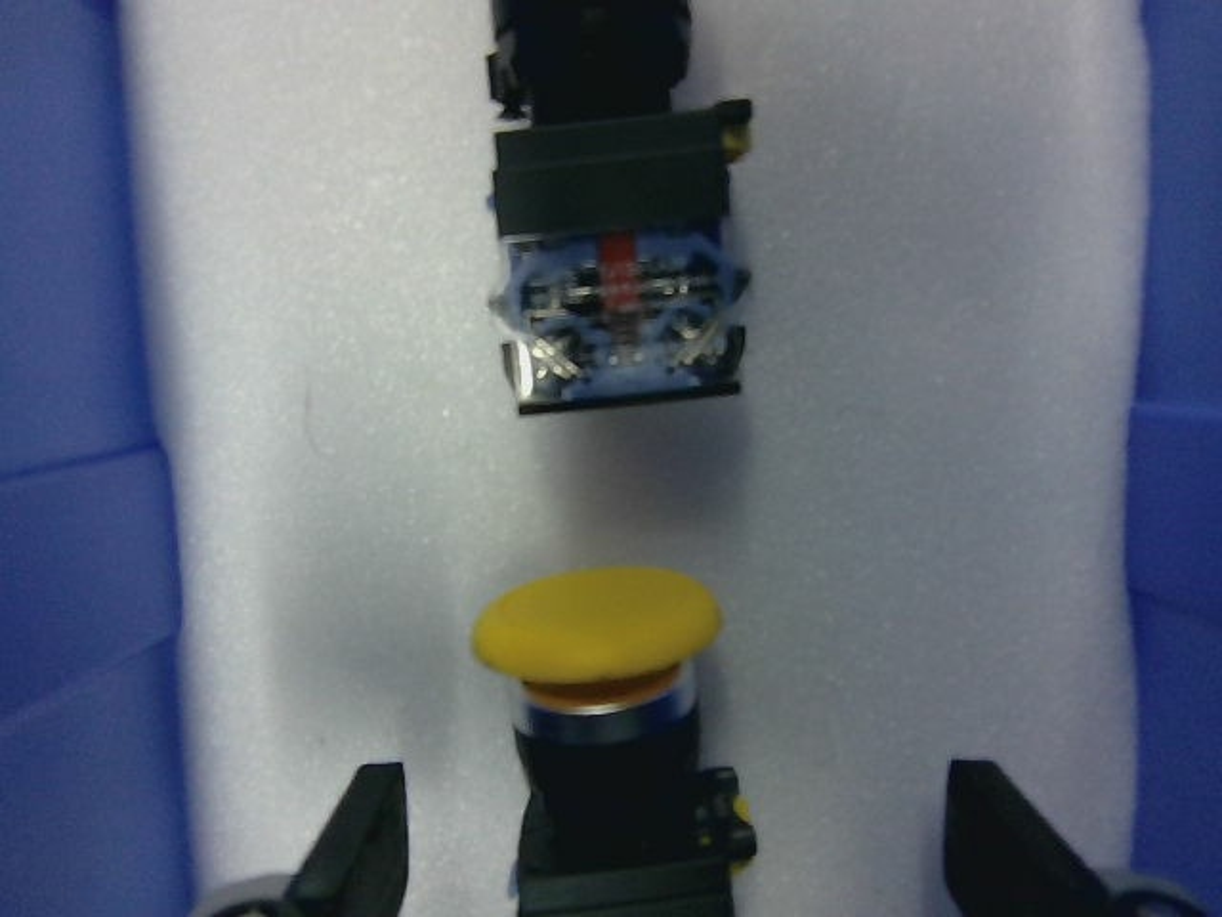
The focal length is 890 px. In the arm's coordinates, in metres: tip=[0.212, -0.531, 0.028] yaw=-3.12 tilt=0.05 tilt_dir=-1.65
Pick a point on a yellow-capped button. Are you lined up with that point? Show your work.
Yellow-capped button: pixel (613, 621)
Spot straight below the gripper: (684, 779)
Error right in the image ≈ -0.012 m
Error up in the image ≈ 0.036 m
Image right, in the arm's axes = (cos(yaw), sin(yaw)) = (cos(-3.12), sin(-3.12)) = (-1.000, -0.022)
Image up, in the arm's axes = (-sin(yaw), cos(yaw)) = (0.022, -1.000)
Move = error right · image right + error up · image up = -0.012 · (-1.000, -0.022) + 0.036 · (0.022, -1.000) = (0.013, -0.036) m
Goal = tip + move = (0.212, -0.531) + (0.013, -0.036) = (0.225, -0.567) m
Length of the move = √(0.013² + (-0.036)²) = 0.038 m
Lined up (within 0.02 m)? 0.038 ≥ 0.02, so no
